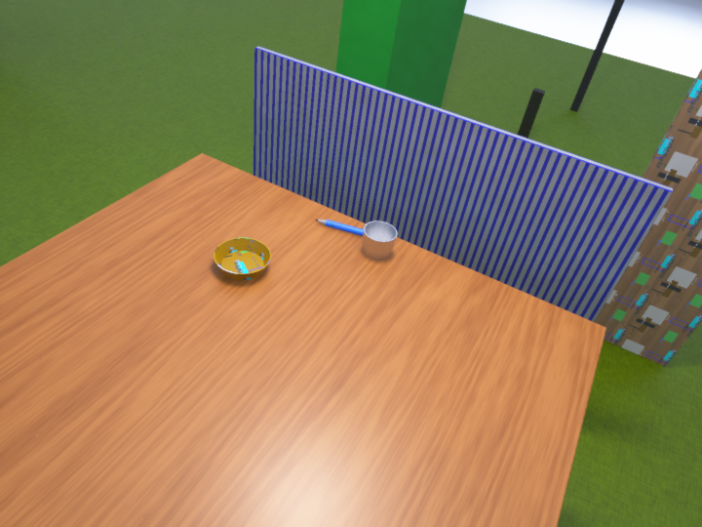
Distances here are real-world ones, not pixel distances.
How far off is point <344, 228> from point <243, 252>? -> around 23.0 cm
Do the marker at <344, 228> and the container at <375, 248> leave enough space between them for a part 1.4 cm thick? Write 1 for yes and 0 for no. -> 0
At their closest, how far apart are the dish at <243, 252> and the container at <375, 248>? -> around 19.5 cm
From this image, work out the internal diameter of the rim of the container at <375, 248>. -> around 6.7 cm
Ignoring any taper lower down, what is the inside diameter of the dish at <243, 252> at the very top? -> around 10.5 cm
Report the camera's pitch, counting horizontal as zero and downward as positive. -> around 40 deg
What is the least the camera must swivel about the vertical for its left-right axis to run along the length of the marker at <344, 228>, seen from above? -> around 16 deg
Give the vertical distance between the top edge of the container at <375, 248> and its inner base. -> around 4.9 cm
